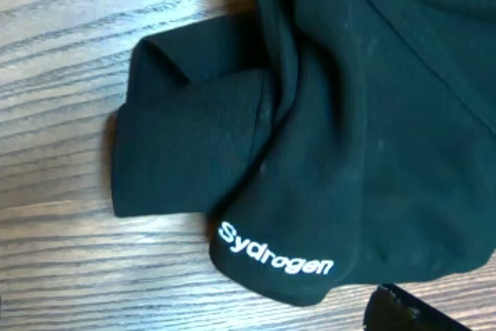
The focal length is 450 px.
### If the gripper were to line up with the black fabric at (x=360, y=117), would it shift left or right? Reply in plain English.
In the photo, the black fabric is found to the right of the gripper.

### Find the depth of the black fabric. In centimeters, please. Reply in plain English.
The distance from the camera to the black fabric is 15.7 cm.

